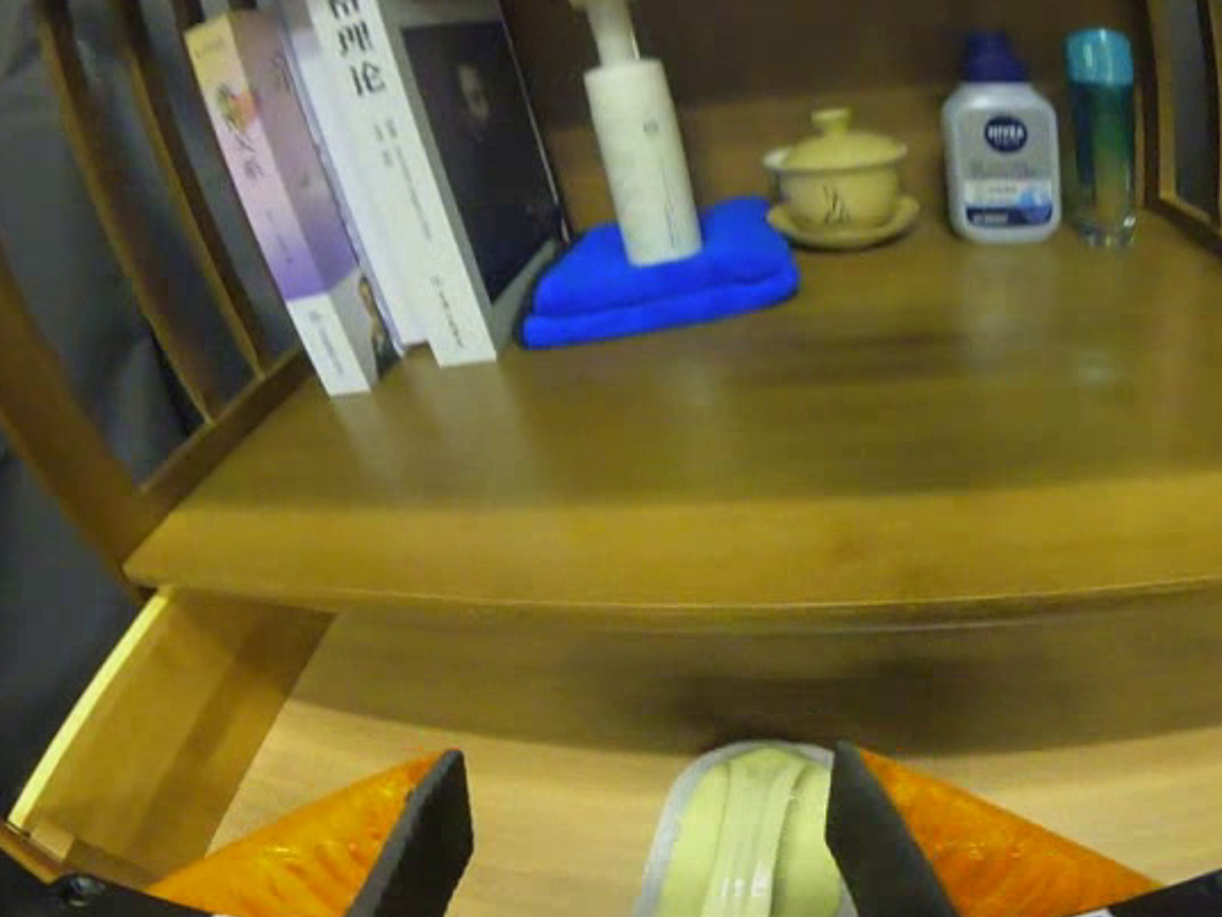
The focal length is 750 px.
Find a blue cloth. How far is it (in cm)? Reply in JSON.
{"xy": [606, 296], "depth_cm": 35.4}
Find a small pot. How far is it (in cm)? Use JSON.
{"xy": [838, 171], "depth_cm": 34.9}
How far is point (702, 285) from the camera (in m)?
0.348
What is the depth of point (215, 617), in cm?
30.3
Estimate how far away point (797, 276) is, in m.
0.343
